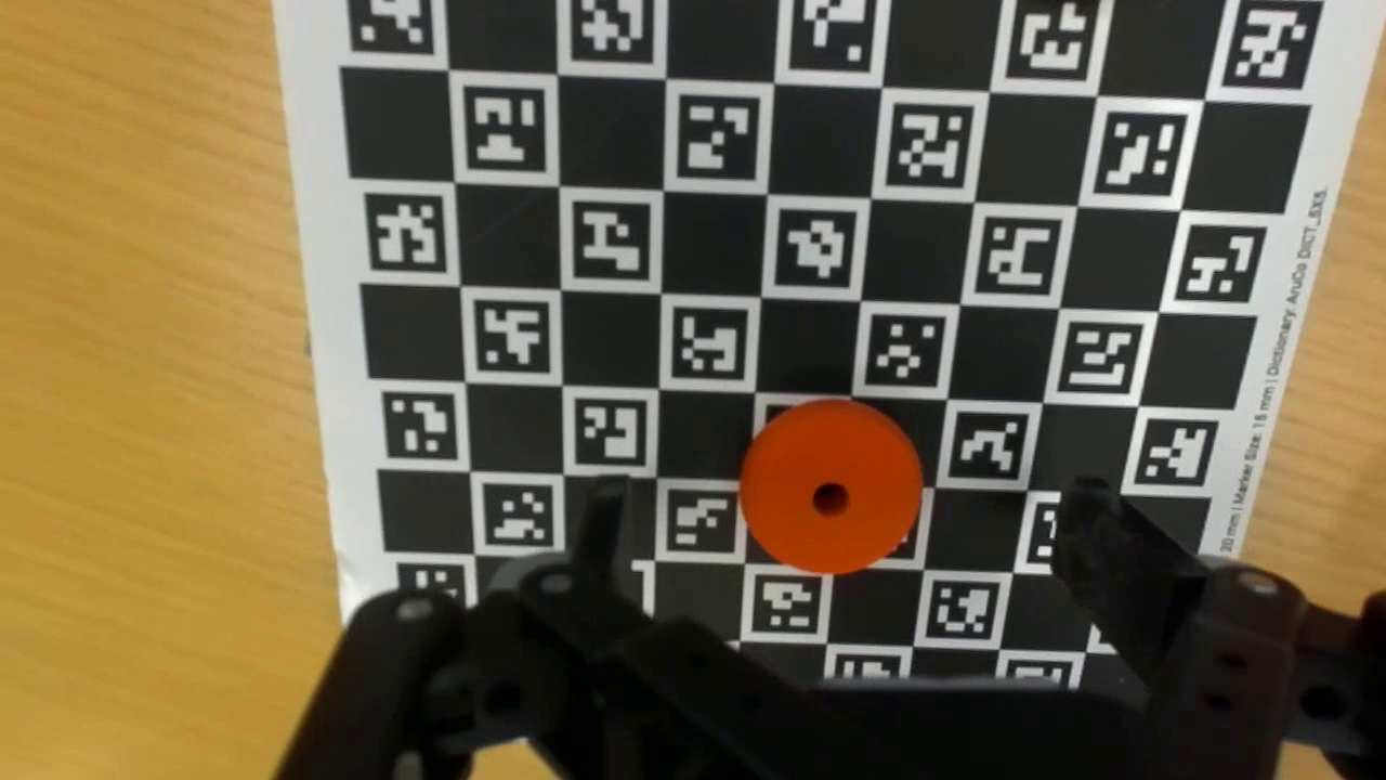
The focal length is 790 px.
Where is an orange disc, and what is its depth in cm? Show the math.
Position in the image: (808, 455)
Opposite edges: (740, 486), (923, 486)
Size in pixels = 923 - 740 = 183 px
True size ≈ 3.7 cm
Distance = focal length × true size / size in pixels = 790 × 3.7 / 183 = 16.0 cm
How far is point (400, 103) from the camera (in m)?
0.147
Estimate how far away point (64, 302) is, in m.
0.185
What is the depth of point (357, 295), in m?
0.158
